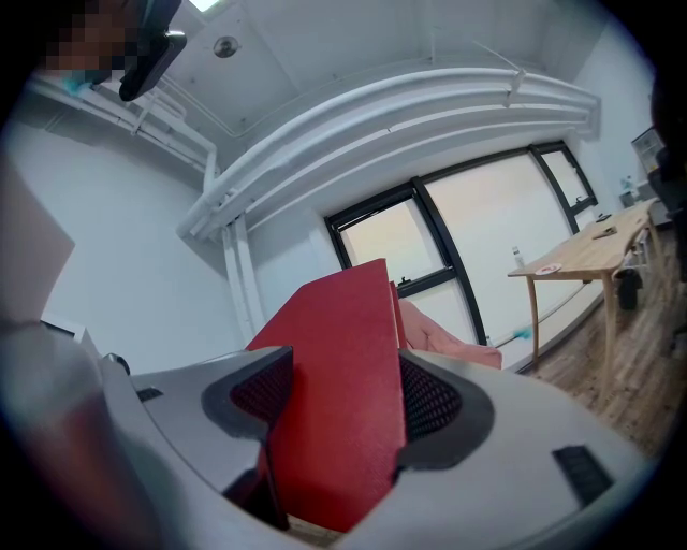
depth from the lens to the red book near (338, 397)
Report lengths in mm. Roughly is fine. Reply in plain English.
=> The red book near (338, 397) sits about 69mm away.
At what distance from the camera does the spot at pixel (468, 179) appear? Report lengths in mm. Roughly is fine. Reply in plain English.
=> I'd say 1174mm.
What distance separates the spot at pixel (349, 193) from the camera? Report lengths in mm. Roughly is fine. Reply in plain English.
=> About 1264mm.
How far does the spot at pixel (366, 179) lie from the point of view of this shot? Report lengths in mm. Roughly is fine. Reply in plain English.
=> Somewhere near 1147mm.
